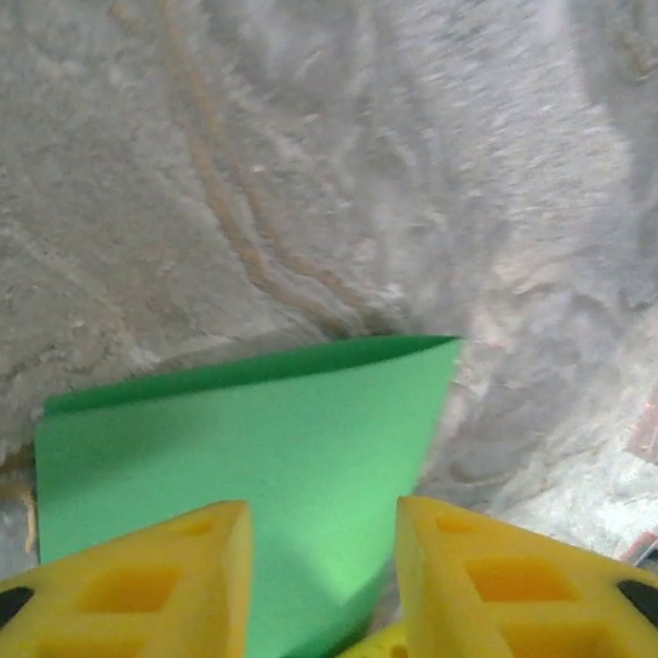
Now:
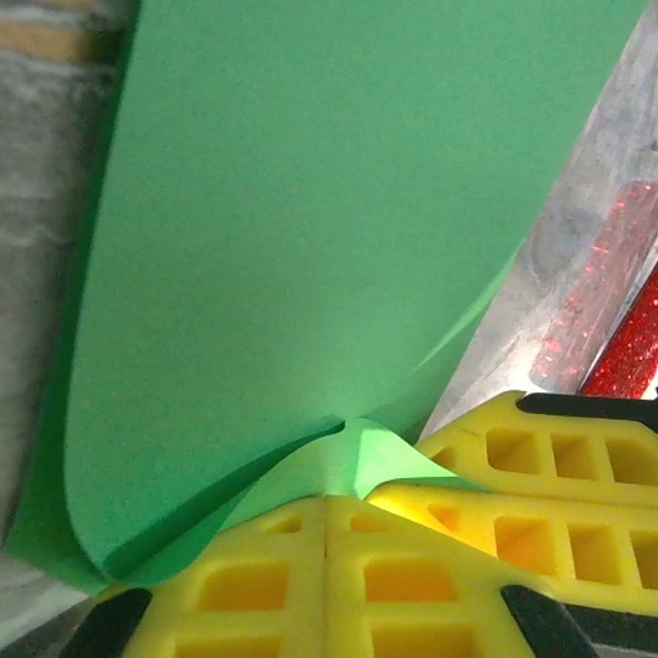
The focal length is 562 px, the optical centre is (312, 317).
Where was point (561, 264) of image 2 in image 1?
[522, 452]
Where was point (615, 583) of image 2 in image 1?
out of view
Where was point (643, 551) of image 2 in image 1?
out of view
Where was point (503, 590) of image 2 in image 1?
on the gripper
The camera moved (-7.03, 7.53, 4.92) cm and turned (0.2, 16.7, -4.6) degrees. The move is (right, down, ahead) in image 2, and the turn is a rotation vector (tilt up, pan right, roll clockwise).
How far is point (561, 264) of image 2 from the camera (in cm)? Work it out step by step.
In image 1: (522, 452)
Lens distortion: small
Without the rotation = (522, 452) rotated by (-0.2, -16.7, 4.6) degrees = (339, 455)
Shift in x = 339 − 561 = -222 px
Pixels from centre = 339 − 312 = 27 px
Depth = (focal length × move right − pixels from centre × move ahead) ÷ shift = (562 × (-7.03) − 27 × 4.92) ÷ (-222) = (-3950.86 − 132.84) ÷ (-222) = -4083.7 ÷ (-222) = 18.4 cm
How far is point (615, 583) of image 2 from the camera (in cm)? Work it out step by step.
In image 1: out of view, so can't triangulate
Depth ≈ 9.6 cm
